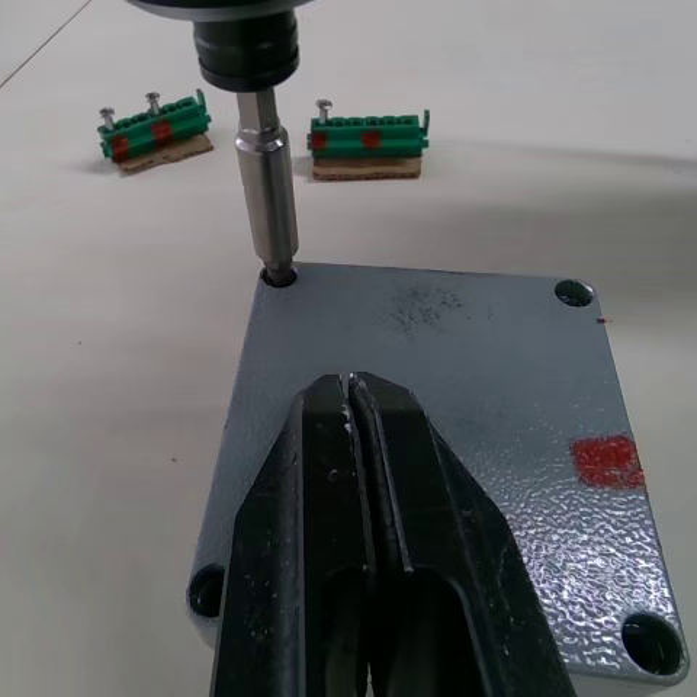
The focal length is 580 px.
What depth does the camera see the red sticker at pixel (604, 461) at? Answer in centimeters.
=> Somewhere near 9.7 centimeters.
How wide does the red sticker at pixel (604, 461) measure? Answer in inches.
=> Somewhere near 0.4 inches.
